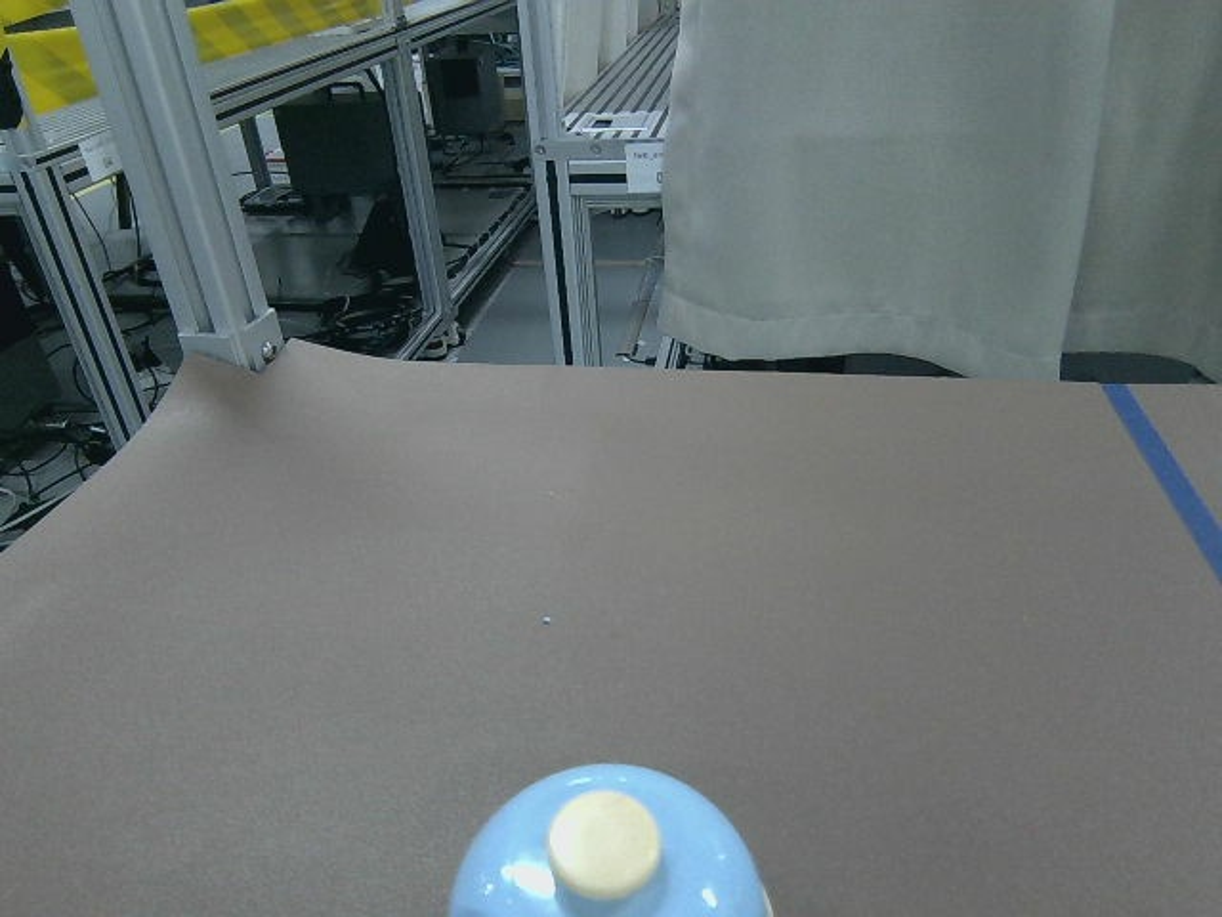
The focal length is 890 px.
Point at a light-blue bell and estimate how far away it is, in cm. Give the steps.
Location: (604, 839)
Edges: (474, 840), (741, 840)
Span in pixels = 741 − 474 = 267 px
Actual span ≈ 5.1 cm
Depth = focal length × actual span / span in pixels = 890 × 5.1 / 267 = 17.0 cm
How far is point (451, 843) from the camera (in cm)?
20.7
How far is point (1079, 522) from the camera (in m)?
0.296
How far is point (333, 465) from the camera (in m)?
0.350
